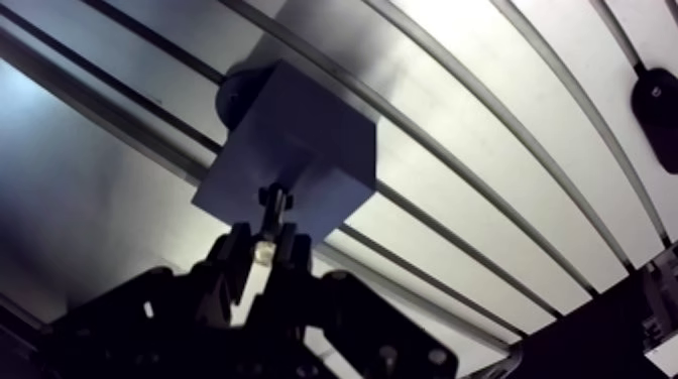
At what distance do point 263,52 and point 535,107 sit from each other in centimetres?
17.7

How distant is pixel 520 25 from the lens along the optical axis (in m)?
0.198

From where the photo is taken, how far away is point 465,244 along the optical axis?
0.318m

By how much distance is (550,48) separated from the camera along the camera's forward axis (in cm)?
20.4

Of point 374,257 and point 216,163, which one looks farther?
point 374,257

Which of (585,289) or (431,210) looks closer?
(431,210)

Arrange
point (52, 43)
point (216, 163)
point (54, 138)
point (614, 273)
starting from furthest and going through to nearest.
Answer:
1. point (614, 273)
2. point (54, 138)
3. point (52, 43)
4. point (216, 163)

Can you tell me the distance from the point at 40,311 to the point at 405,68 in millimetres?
653

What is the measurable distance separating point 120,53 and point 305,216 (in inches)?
6.77

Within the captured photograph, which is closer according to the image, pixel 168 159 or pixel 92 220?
pixel 168 159

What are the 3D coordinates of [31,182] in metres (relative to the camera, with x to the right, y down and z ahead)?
(-0.302, -0.017, 0.298)

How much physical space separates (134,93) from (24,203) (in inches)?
8.55

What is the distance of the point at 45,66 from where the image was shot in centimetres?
22.9

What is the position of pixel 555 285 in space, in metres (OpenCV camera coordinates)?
(0.221, 0.086, 0.336)

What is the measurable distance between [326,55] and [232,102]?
0.214ft

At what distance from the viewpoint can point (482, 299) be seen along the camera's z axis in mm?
355

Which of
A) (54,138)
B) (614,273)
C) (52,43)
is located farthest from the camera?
(614,273)

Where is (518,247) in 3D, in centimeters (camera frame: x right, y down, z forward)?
(15.7, 4.1, 30.5)

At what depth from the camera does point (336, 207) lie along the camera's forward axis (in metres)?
0.200

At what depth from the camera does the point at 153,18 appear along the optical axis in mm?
206

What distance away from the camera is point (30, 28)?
0.687ft

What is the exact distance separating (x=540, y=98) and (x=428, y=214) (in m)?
0.121

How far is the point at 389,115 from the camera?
247 mm
